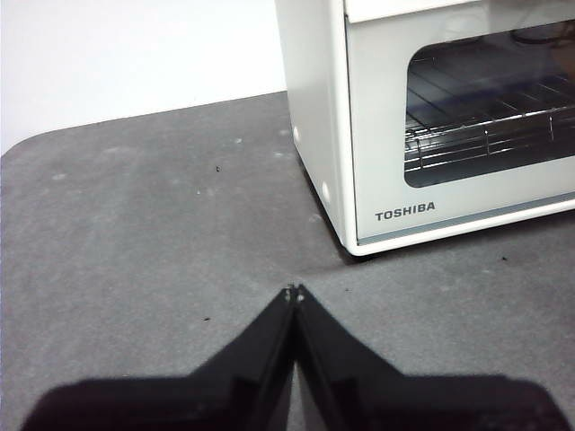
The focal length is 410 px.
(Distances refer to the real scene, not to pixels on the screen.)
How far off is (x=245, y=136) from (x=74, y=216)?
0.768ft

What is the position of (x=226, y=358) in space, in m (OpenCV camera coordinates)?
(-0.014, 0.030, 0.085)

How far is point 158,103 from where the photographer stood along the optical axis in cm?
69.3

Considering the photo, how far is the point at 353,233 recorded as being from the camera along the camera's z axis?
0.271 metres

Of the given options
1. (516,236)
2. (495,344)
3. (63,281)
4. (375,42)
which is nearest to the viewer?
(375,42)

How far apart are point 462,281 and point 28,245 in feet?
1.278

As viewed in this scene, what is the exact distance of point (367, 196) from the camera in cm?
25.8

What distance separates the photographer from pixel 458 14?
208 mm

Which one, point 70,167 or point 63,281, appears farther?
point 70,167

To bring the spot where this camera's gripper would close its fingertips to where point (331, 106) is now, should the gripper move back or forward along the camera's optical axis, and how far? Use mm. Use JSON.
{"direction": "forward", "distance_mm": 106}

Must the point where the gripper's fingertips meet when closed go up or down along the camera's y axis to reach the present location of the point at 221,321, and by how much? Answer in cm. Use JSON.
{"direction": "down", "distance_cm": 4.3}

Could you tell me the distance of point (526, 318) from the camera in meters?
0.250

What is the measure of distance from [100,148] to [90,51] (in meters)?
0.168

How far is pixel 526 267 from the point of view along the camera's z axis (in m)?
0.286

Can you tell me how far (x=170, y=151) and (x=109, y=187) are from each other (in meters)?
0.100

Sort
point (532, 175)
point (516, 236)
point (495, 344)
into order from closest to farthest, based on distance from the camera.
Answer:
point (495, 344), point (532, 175), point (516, 236)

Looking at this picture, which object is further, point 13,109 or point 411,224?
point 13,109

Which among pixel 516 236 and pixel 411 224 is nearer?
pixel 411 224

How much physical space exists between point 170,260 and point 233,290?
0.244ft

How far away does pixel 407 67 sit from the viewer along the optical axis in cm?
21.8

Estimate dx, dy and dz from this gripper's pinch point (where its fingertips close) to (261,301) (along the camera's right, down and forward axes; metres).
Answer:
(-0.024, 0.031, 0.167)

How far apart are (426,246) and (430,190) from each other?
0.067m

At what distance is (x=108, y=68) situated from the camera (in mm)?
653

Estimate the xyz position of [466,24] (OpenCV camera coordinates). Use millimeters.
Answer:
(89, -99, 211)

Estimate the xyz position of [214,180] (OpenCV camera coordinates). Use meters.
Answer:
(-0.090, -0.041, 0.461)

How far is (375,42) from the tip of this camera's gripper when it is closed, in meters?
0.151

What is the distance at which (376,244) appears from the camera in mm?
278
